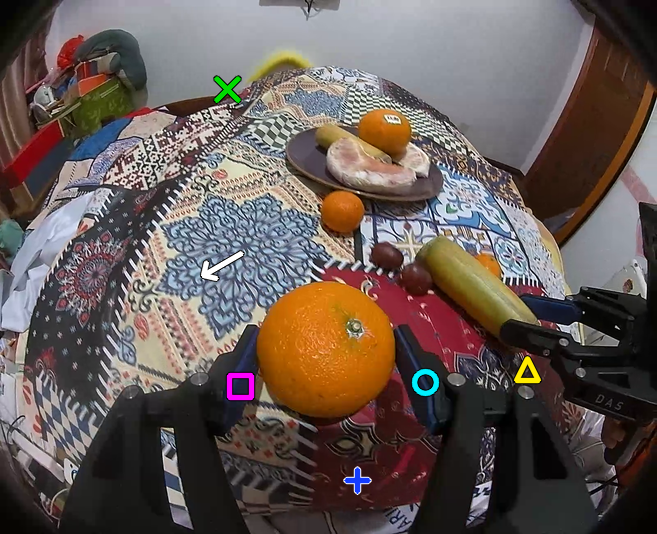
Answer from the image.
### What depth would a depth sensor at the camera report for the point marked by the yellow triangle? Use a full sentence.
The camera sees the point marked by the yellow triangle at a depth of 138 mm.

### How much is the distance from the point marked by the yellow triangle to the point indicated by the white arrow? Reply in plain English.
Straight-line distance, the point marked by the yellow triangle to the point indicated by the white arrow: 253 mm.

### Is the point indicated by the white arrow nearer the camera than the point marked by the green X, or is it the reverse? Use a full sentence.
Of the two, the point indicated by the white arrow and the point marked by the green X, the one nearest the camera is the point indicated by the white arrow.

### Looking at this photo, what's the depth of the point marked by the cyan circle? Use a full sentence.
The point marked by the cyan circle appears at a camera distance of 74 mm.

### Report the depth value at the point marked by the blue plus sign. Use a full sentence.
The estimated depth of the point marked by the blue plus sign from the camera is 94 mm.

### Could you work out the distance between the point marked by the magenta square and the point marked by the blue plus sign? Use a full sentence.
Taking depth into account, the point marked by the magenta square and the point marked by the blue plus sign are 84 mm apart.

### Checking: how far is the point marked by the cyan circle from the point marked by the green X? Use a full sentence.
Taking depth into account, the point marked by the cyan circle and the point marked by the green X are 1611 mm apart.

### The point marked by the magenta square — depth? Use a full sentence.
The depth at the point marked by the magenta square is 78 mm.

